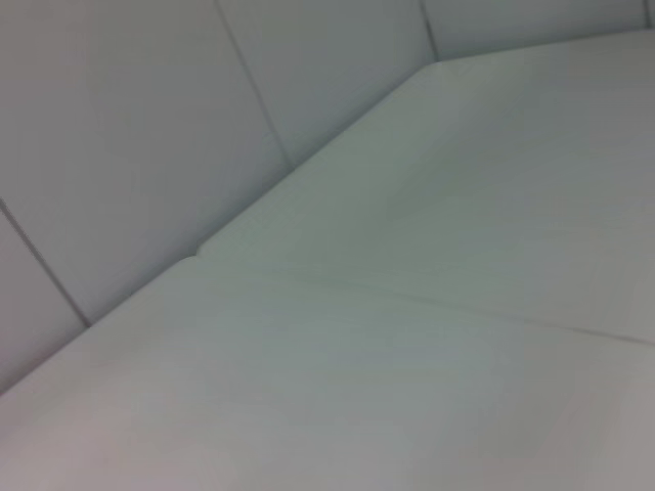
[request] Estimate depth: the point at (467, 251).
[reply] Around 58.4 centimetres.
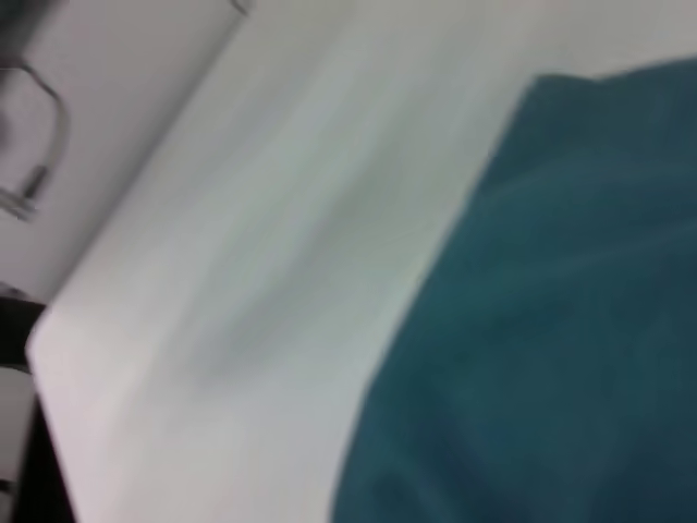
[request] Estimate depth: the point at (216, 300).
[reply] Around 46.9 centimetres.
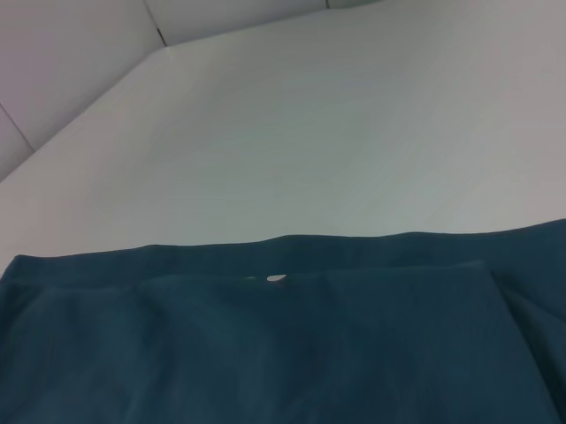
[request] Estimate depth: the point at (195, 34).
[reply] Around 106.9 centimetres.
